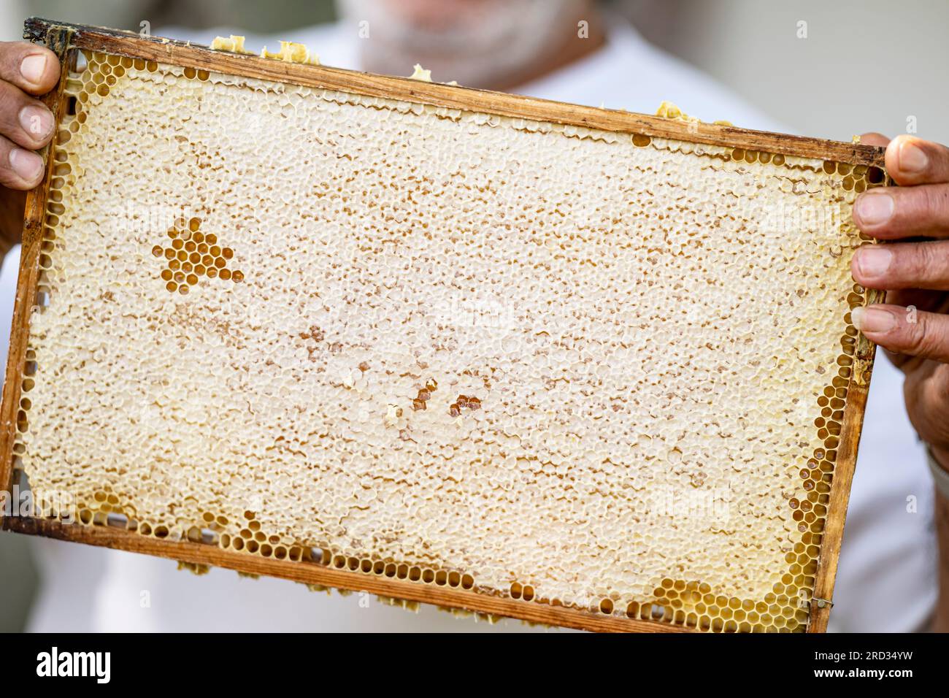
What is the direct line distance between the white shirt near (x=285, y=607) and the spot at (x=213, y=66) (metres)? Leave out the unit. 0.287
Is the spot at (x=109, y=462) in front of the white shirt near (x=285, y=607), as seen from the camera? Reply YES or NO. YES
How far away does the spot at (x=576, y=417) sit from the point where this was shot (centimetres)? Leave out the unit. 30.8
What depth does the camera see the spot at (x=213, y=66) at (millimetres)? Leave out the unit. 298
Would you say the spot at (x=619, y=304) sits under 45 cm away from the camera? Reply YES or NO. YES
